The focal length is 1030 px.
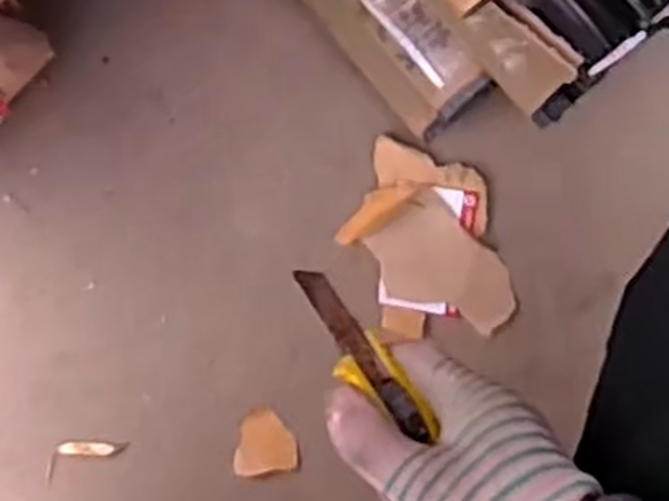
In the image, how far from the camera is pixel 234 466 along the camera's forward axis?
2.559 feet

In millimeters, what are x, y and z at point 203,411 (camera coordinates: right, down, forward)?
(-100, 123, 788)

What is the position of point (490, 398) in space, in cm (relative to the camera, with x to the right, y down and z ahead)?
(7.1, 6.8, 47.6)

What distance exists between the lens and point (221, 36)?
0.792 metres

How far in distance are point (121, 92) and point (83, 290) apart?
158mm

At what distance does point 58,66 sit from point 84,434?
28.6cm

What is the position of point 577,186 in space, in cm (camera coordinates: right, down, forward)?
(17.9, -4.7, 77.2)

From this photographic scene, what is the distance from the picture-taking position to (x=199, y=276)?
0.796 meters

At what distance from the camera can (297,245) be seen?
0.783 metres

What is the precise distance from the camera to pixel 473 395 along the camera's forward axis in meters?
0.479

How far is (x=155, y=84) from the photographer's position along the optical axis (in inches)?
31.41

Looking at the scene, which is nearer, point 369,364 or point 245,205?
point 369,364

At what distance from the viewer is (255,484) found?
0.778m

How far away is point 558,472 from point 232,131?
0.424m

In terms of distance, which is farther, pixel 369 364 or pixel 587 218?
pixel 587 218

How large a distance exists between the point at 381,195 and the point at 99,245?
0.734 feet

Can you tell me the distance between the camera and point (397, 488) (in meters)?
0.456

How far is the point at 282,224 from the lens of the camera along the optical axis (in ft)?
2.581

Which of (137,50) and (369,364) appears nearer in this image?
(369,364)

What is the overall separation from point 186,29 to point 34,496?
14.93 inches

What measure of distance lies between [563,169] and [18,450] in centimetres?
46.4
